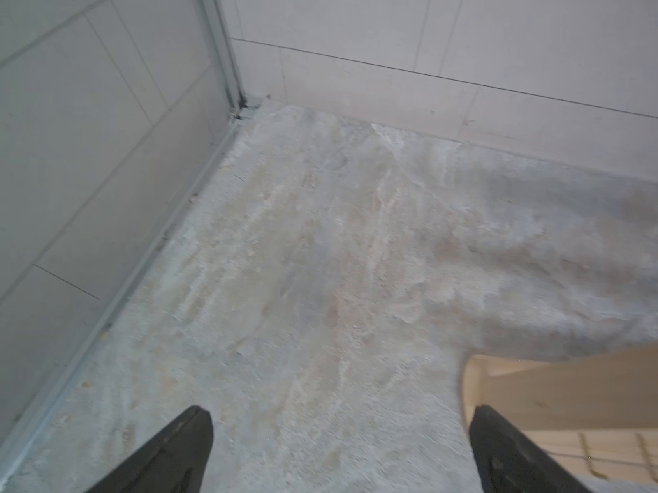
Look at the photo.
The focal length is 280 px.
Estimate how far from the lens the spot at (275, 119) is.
18.2 in
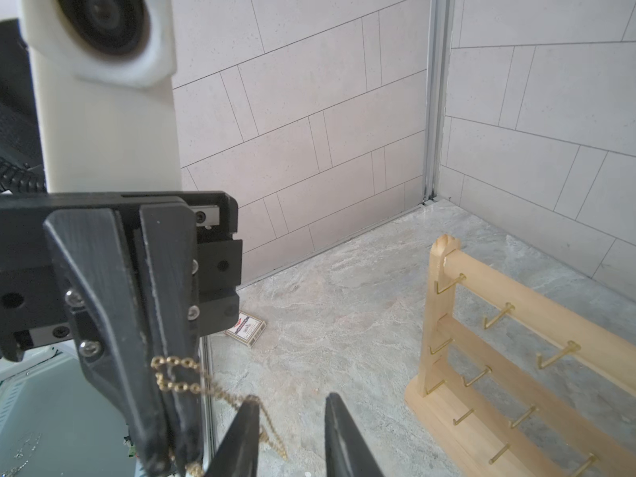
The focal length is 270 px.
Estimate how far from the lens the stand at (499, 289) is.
9.0 in
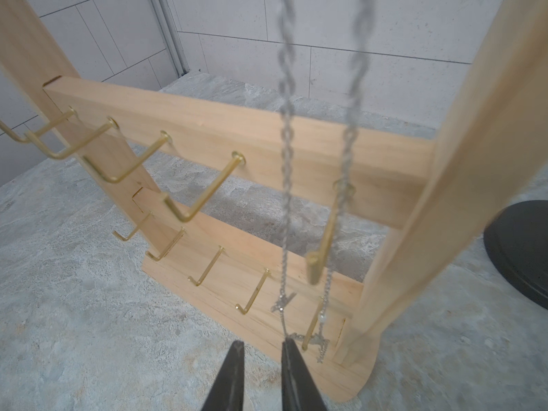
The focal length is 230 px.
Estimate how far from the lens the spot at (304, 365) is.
3.0 in
